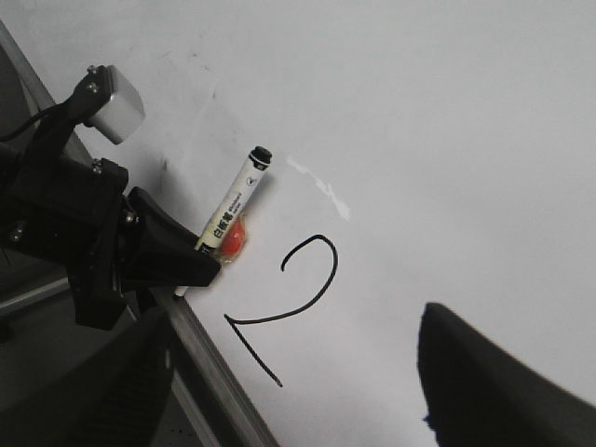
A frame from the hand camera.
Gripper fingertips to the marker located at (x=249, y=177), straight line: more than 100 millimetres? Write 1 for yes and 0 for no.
1
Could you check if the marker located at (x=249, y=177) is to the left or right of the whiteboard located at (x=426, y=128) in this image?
left
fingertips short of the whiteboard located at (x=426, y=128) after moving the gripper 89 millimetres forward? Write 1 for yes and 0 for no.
1
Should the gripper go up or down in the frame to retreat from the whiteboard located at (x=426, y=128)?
down
